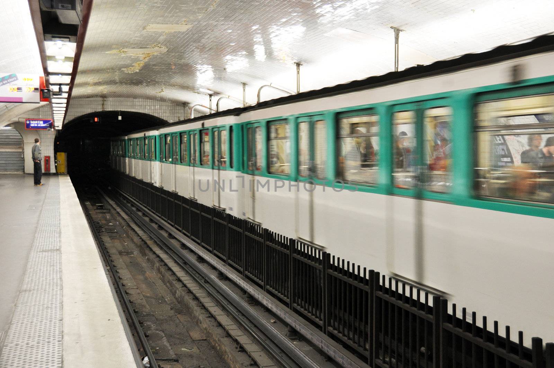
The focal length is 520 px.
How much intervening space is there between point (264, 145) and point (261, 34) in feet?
22.5

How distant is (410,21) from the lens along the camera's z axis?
456 inches

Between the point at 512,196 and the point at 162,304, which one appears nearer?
the point at 512,196

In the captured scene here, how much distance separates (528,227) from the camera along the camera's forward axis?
3.64 metres

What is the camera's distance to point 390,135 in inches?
207

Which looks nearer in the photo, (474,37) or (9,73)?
(474,37)

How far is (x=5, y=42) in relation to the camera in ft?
41.2

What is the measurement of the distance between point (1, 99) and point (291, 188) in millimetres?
11524

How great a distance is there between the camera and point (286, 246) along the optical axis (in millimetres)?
6555

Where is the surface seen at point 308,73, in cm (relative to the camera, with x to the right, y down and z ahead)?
(109, -378, 1795)

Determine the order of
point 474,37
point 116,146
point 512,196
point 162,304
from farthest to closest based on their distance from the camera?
point 116,146, point 474,37, point 162,304, point 512,196

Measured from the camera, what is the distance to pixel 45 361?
12.0 ft

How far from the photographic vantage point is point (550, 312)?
11.2 ft

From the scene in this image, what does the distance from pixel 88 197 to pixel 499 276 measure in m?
27.2

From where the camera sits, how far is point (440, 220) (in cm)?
454

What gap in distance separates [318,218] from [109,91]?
77.0ft

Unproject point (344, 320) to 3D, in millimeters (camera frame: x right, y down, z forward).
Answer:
(769, 1546, 5945)

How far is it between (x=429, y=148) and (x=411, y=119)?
15.4 inches

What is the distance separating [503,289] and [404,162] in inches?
66.2

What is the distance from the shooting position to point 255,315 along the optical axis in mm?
7070

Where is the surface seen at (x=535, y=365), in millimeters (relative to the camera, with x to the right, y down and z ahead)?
(1419, 995, 2869)

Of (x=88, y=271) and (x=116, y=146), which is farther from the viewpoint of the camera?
(x=116, y=146)

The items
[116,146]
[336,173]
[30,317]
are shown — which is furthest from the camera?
[116,146]
